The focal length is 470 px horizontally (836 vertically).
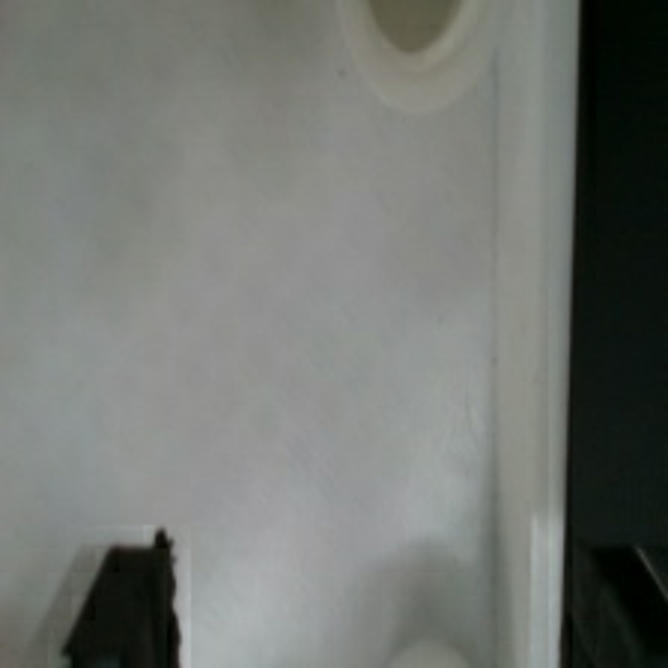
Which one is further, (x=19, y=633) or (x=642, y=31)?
(x=19, y=633)

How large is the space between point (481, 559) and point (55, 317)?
0.381 feet

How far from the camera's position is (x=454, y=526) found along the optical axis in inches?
4.97

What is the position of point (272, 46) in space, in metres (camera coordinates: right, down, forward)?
(-0.015, -0.037, 0.109)

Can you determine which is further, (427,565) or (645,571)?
(427,565)

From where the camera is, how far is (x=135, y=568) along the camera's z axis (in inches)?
3.03

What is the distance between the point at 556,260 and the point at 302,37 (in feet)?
0.224

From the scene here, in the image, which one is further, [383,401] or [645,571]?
[383,401]

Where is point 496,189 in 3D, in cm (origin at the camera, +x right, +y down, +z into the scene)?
(3.8, -1.9, 11.3)

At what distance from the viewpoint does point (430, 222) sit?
0.114 m

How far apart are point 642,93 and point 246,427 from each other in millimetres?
106

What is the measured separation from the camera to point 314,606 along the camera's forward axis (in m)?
0.130

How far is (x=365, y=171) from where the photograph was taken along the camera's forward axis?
0.112 metres

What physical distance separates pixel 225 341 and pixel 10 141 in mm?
57

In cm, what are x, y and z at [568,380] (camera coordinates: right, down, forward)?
(5.9, 0.7, 12.1)

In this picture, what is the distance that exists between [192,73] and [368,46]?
41mm

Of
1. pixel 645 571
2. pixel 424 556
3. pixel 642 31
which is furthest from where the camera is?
pixel 424 556

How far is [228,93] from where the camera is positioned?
0.363ft

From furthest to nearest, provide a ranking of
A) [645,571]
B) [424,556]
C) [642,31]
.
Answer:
[424,556] → [642,31] → [645,571]

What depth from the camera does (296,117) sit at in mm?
111

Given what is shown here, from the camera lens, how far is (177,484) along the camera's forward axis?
0.126 meters

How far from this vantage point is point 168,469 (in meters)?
0.125

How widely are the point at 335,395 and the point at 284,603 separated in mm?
37
